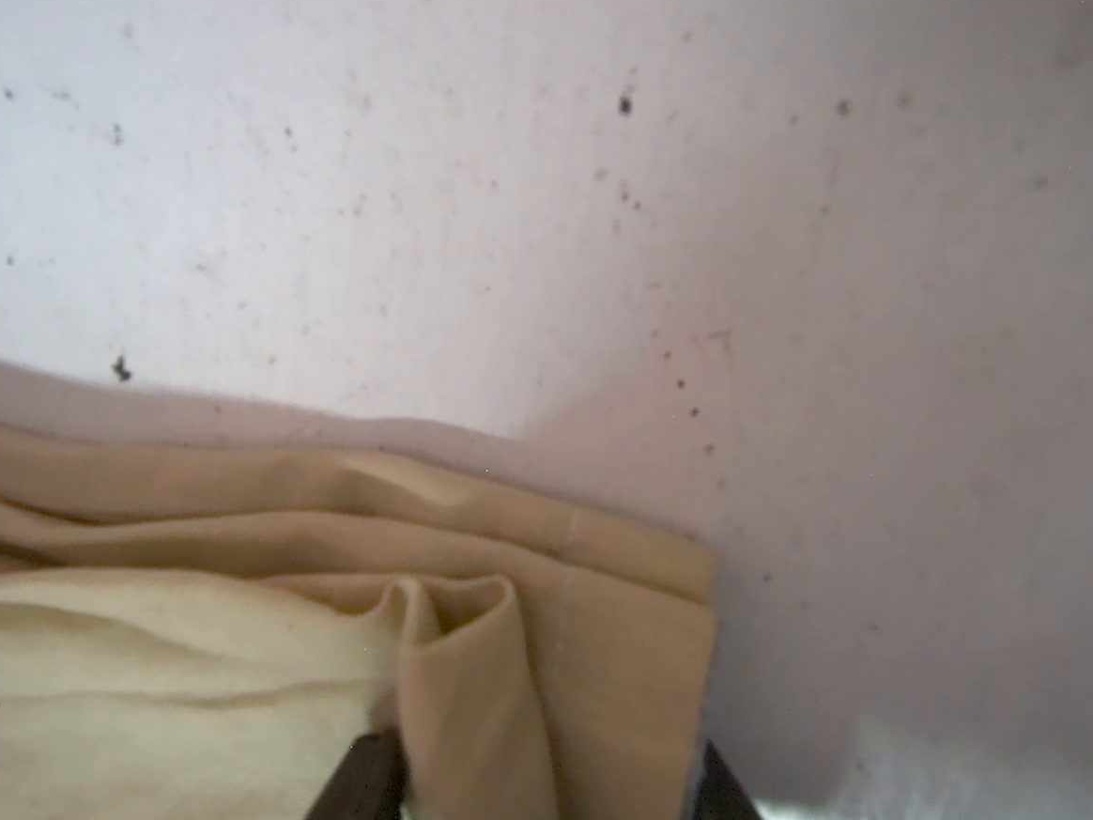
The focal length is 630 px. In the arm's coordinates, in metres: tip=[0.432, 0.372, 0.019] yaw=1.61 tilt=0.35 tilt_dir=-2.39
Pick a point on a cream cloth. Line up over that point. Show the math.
Cream cloth: pixel (64, 655)
Where the gripper would land: (555, 774)
Error right in the picture ≈ -0.073 m
Error up in the picture ≈ 0.016 m
Picture right, in the arm's axes = (cos(yaw), sin(yaw)) = (cos(1.61), sin(1.61)) = (-0.039, 0.999)
Picture up, in the arm's axes = (-sin(yaw), cos(yaw)) = (-0.999, -0.039)
Move = error right · picture right + error up · picture up = -0.073 · (-0.039, 0.999) + 0.016 · (-0.999, -0.039) = (-0.013, -0.074) m
New position = tip + move = (0.432, 0.372) + (-0.013, -0.074) = (0.419, 0.298) m
Length of the move = √((-0.013)² + (-0.074)²) = 0.075 m
Lined up already (within 0.02 m)? 0.075 ≥ 0.02, so no
